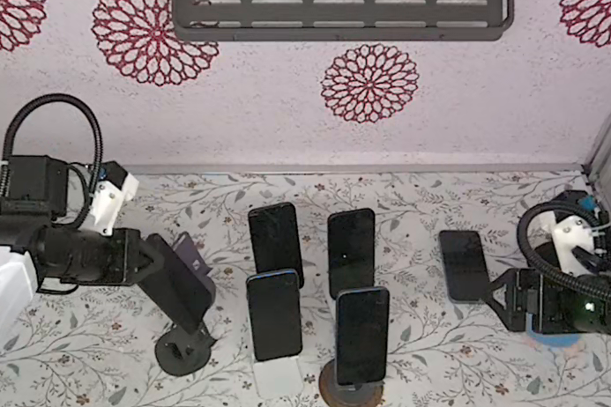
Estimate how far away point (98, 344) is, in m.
1.00
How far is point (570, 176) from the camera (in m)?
1.24
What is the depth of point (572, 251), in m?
0.66
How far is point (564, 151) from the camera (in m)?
1.25
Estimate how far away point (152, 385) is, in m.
0.96
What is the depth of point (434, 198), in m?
1.20
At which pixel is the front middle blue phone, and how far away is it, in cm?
(274, 298), 88.0 cm
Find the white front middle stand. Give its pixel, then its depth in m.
(279, 379), 0.958 m
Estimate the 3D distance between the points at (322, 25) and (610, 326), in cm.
57.4
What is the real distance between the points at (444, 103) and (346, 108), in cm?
17.5
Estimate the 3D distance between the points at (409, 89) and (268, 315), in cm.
51.9
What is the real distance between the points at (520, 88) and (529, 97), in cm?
2.7
